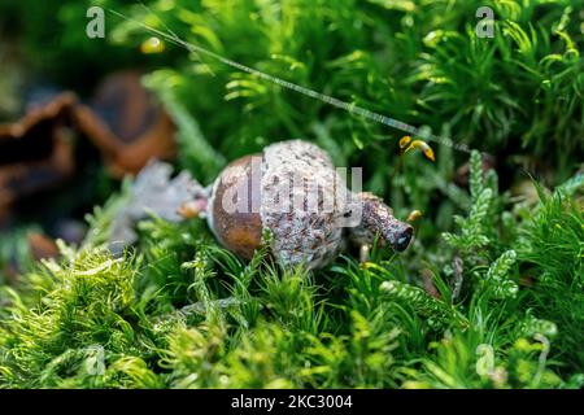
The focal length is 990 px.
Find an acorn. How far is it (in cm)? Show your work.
Pixel: (296, 208)
Opposite edges: (210, 192), (410, 228)
Apparent size = √((410 - 210)² + (228 - 192)²) = 203 px
Real size ≈ 2.8 cm
Depth = focal length · real size / apparent size = 990 · 2.8 / 203 = 13.7 cm
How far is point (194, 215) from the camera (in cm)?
14.8
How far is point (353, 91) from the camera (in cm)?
15.8
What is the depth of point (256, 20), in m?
0.16
